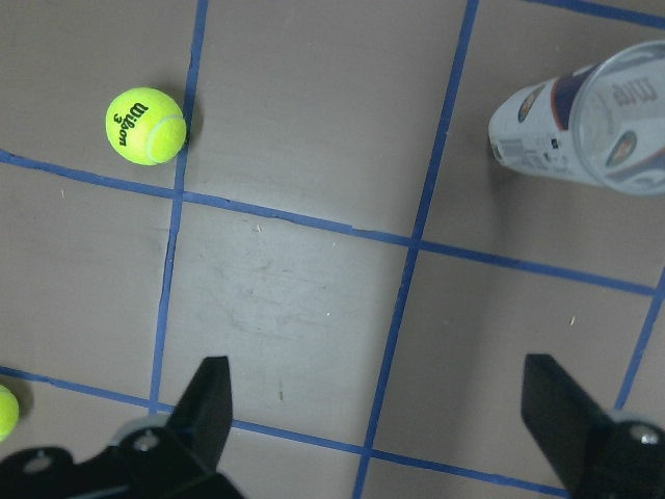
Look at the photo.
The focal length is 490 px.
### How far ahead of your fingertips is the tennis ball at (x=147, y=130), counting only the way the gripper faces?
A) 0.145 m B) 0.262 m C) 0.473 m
B)

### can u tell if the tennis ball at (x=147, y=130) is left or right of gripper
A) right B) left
B)

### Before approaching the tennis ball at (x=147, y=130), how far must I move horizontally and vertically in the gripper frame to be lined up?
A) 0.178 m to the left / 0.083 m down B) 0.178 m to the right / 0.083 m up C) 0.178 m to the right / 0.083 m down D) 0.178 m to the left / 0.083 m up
D)

